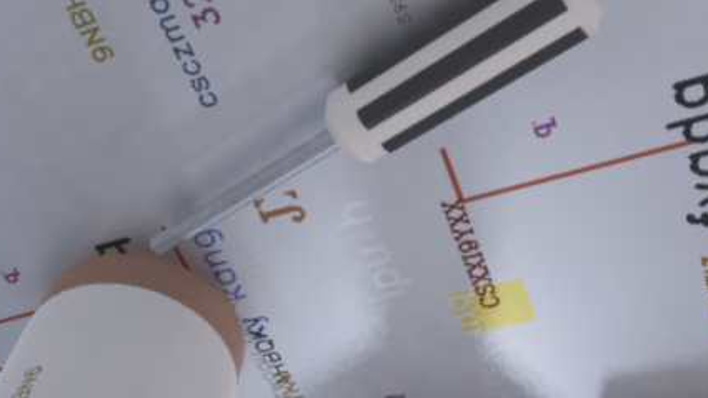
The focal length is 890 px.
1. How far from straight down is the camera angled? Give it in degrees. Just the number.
34
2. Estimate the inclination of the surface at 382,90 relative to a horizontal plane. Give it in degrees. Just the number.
53
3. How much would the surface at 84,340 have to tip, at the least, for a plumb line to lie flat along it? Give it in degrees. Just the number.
0
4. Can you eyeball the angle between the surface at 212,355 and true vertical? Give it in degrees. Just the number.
0
